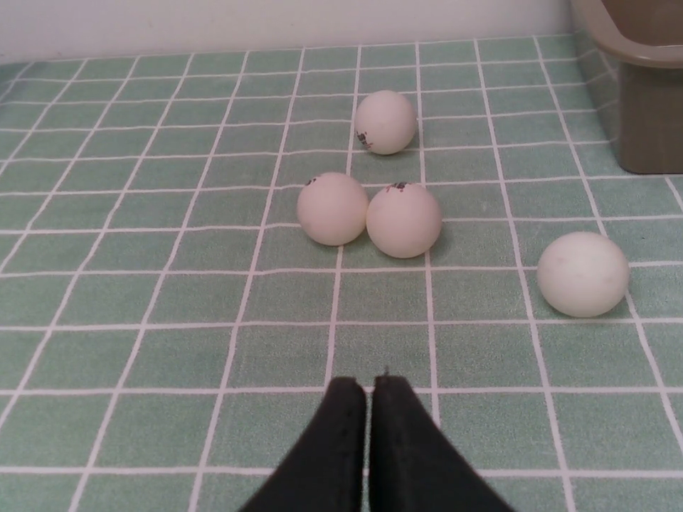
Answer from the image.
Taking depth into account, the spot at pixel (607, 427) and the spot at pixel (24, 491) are 22.9 cm apart.
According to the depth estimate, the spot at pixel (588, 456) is 24.4 cm from the camera.
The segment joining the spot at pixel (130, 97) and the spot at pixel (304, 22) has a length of 14.5 cm.
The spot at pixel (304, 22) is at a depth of 50.5 cm.
